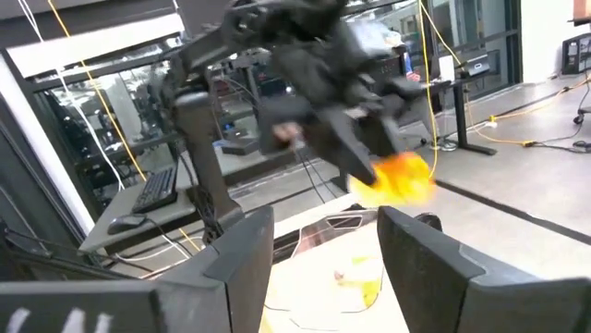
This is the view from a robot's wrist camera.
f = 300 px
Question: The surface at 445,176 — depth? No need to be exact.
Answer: 2.67 meters.

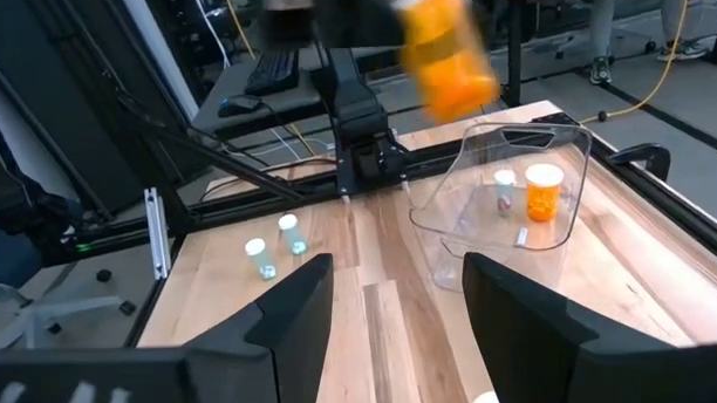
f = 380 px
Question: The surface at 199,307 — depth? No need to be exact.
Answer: 0.54 meters.

